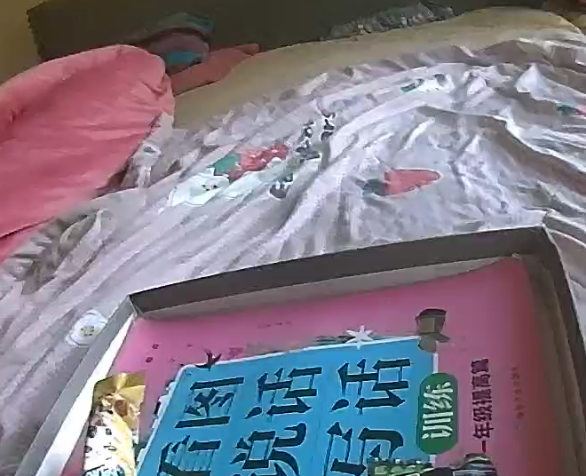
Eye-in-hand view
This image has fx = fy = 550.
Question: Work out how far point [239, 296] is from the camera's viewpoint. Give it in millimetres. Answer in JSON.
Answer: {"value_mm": 383}

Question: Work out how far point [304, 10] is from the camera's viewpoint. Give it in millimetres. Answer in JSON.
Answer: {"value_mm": 1974}

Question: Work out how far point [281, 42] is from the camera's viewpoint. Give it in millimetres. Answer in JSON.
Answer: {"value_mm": 2042}

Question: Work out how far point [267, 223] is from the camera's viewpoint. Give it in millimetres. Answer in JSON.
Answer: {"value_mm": 513}

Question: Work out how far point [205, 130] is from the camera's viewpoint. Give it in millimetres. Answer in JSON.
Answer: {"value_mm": 928}

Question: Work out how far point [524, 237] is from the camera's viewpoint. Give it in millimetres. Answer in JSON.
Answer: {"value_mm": 306}

